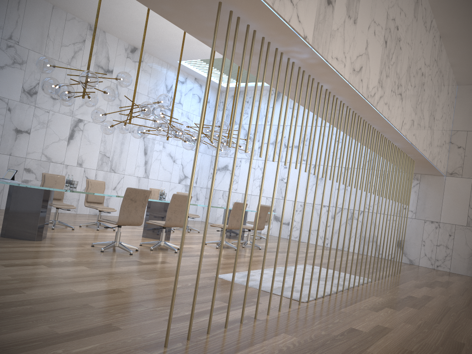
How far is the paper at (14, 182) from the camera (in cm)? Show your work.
Edge pixels: (3, 181), (25, 183)
Real size ≈ 29.9 cm
Size in pixels = √((25 - 3)² + (183 - 181)²) = 22 px
Focal length ≈ 410 px
Distance from the camera = focal length · real size / size in pixels = 410 · 29.9 / 22 = 557.2 cm
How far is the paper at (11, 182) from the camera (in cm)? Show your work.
Edge pixels: (0, 181), (26, 183)
Real size ≈ 36.5 cm
Size in pixels = √((26 - 0)² + (183 - 181)²) = 26 px
Distance from the camera = focal length · real size / size in pixels = 410 · 36.5 / 26 = 575.6 cm
